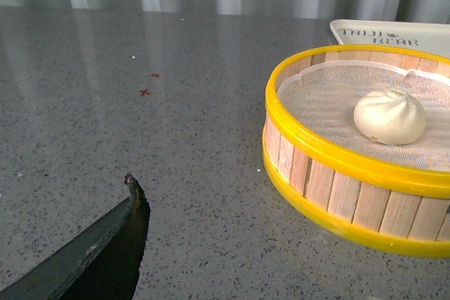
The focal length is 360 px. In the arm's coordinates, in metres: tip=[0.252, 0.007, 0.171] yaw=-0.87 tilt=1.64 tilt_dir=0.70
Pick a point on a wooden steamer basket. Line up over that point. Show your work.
Wooden steamer basket: at (386, 206)
Spot straight below the gripper: below the image
Offset right in the image ≈ 0.068 m
Offset up in the image ≈ 0.093 m
Image right, in the arm's axes = (cos(yaw), sin(yaw)) = (cos(-0.87), sin(-0.87)) = (0.645, -0.764)
Image up, in the arm's axes = (-sin(yaw), cos(yaw)) = (0.764, 0.645)
Move = offset right × image right + offset up × image up = 0.068 × (0.645, -0.764) + 0.093 × (0.764, 0.645) = (0.115, 0.008) m
New position = tip + move = (0.252, 0.007) + (0.115, 0.008) = (0.367, 0.015) m
Length of the move = √(0.115² + 0.008²) = 0.115 m
Lined up before moving (within 0.02 m)? 0.115 ≥ 0.02, so no
